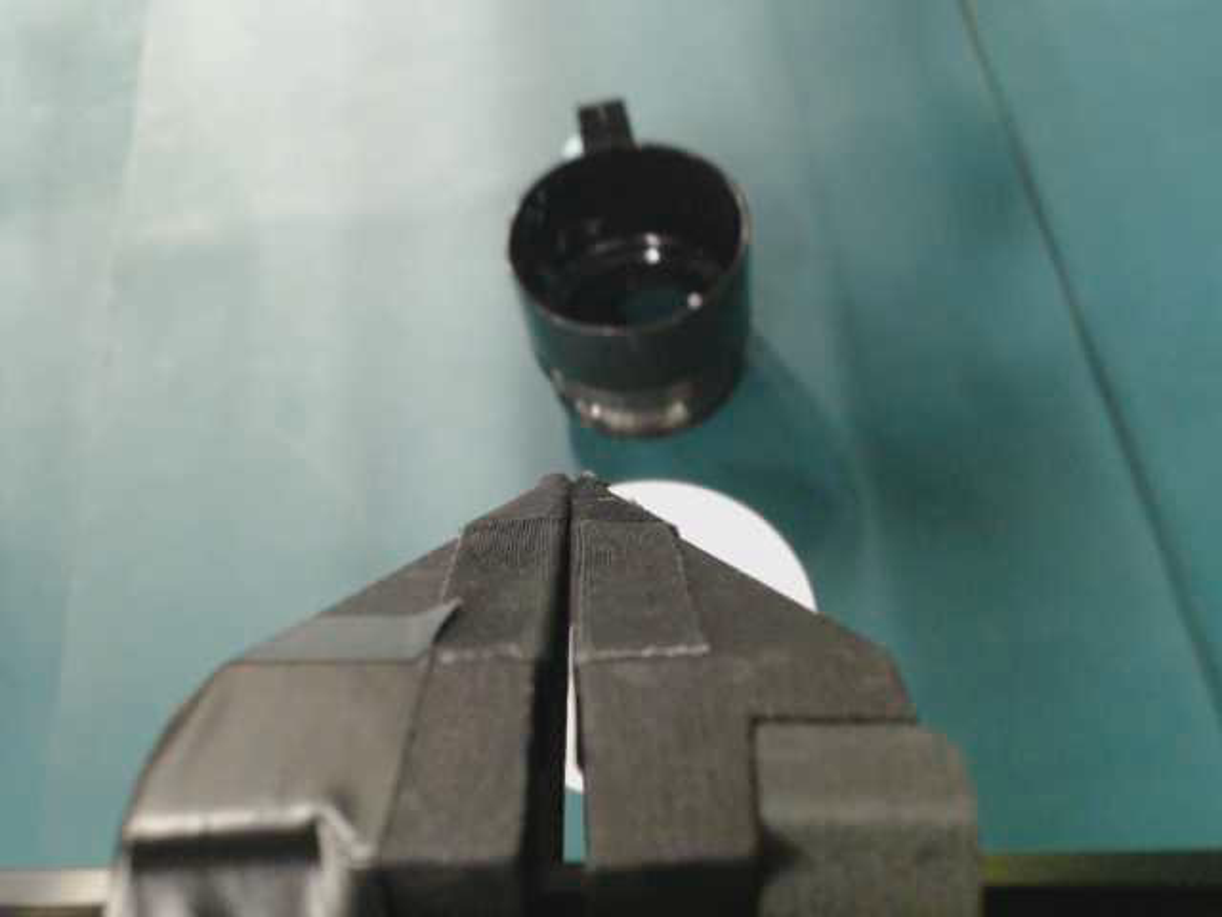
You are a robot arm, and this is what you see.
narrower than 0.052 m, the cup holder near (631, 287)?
nope
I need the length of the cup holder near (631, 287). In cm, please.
10.5 cm
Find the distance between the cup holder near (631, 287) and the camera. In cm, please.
41.7 cm
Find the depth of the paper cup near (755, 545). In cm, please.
30.1 cm
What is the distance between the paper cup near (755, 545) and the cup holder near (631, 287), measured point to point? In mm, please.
144 mm
